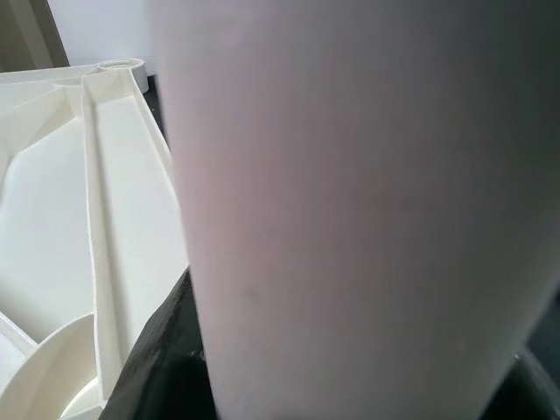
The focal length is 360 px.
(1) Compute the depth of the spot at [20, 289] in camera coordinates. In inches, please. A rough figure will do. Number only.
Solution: 6
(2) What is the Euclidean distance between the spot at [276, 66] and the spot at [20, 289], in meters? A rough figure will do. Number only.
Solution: 0.18
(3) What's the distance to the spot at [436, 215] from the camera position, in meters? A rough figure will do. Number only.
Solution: 0.05
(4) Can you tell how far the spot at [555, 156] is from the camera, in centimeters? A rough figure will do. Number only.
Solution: 5
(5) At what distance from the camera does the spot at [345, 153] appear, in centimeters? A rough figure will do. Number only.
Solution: 5
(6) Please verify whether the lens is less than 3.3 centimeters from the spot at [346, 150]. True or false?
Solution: False
